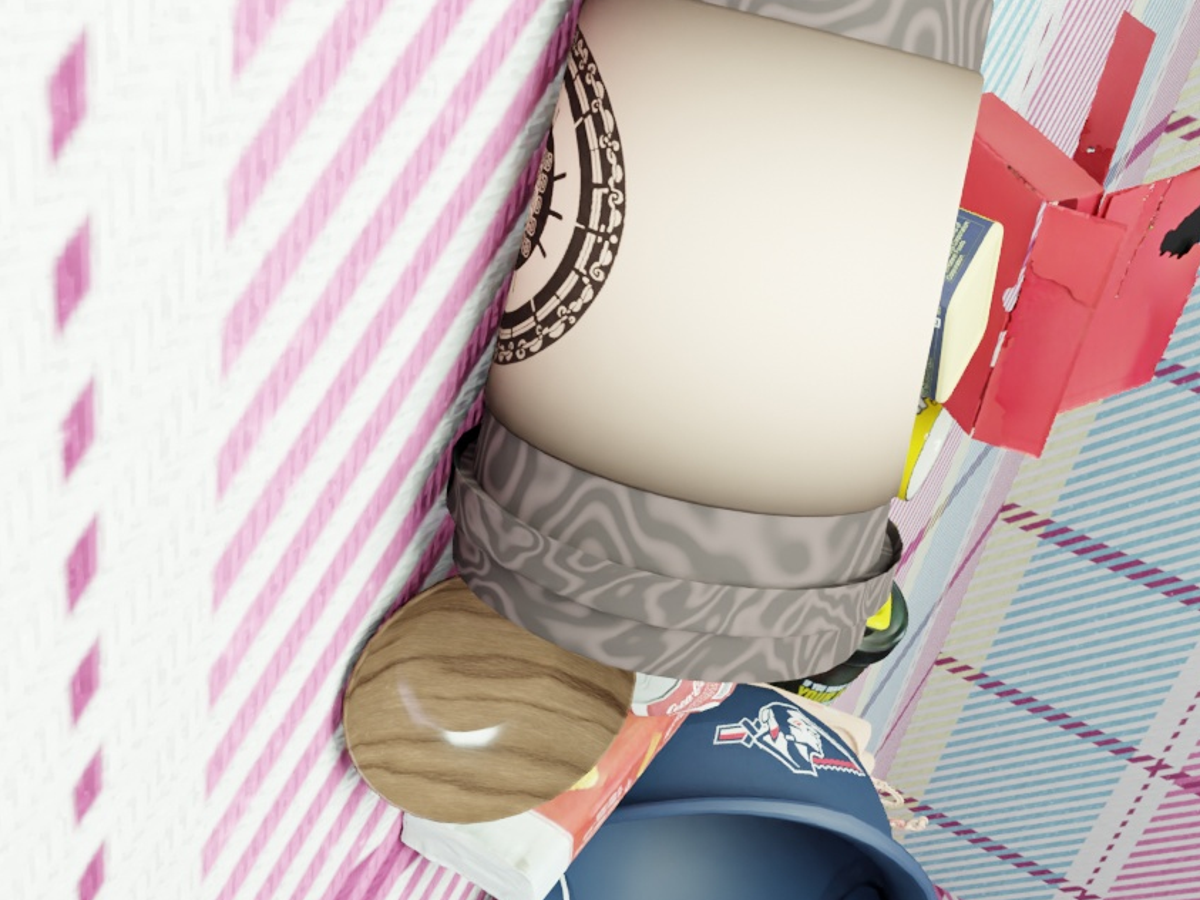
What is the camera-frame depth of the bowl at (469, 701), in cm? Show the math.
Edge pixels: (361, 649), (587, 773)
Actual size across the view ~ 10.6 cm
Size in the image = sqrt((587 - 361)**2 + (773 - 649)**2) = 258 px
Focal length ~ 1310 px
Depth = focal length * actual size / size in the image = 1310 * 10.6 / 258 = 53.8 cm
